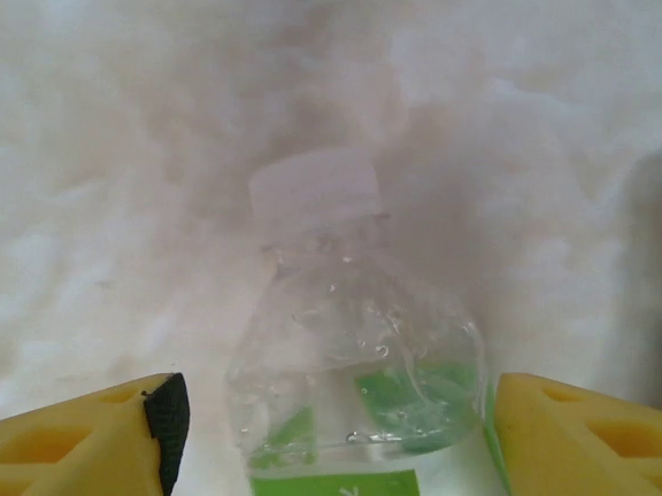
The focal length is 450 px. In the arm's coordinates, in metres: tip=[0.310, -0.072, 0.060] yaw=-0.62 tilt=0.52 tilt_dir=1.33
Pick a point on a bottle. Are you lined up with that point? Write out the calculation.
Bottle: at (356, 376)
Where the gripper would land: (369, 347)
Offset right in the picture ≈ -0.003 m
Offset up in the picture ≈ -0.008 m
Picture right, in the arm's axes = (cos(yaw), sin(yaw)) = (cos(-0.62), sin(-0.62)) = (0.814, -0.581)
Picture up, in the arm's axes = (-sin(yaw), cos(yaw)) = (0.581, 0.814)
Move = offset right × picture right + offset up × picture up = -0.003 × (0.814, -0.581) + (-0.008) × (0.581, 0.814) = (-0.007, -0.005) m
Target = tip + move = (0.310, -0.072) + (-0.007, -0.005) = (0.303, -0.077) m
Length of the move = √((-0.007)² + (-0.005)²) = 0.009 m
Lined up (within 0.02 m)? 0.009 < 0.02, so yes
